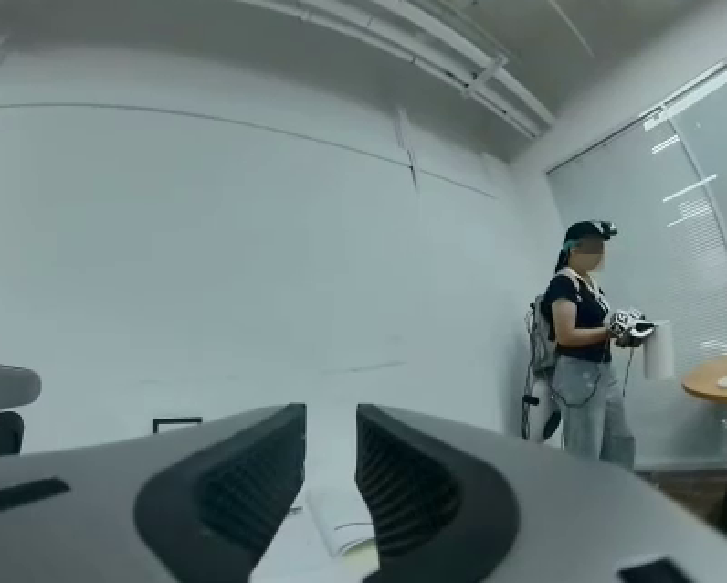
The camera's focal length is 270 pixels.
The point at (284, 196) further away than the point at (499, 357)? (yes/no) No.
How far apart, point to point, are the point at (220, 84) and the point at (428, 156), in cm? Just the number. 133.1
So how far is the point at (457, 280) from the point at (311, 390), in cm? Just the number. 98.5
Who's closer to the camera, the point at (457, 280) or the point at (86, 360)? point at (86, 360)
Depth check: which is nearer the camera, the point at (220, 84) or the point at (428, 156)? point at (220, 84)
So how far is the point at (86, 360) from the point at (499, 357), in cm? Just the number. 191.7
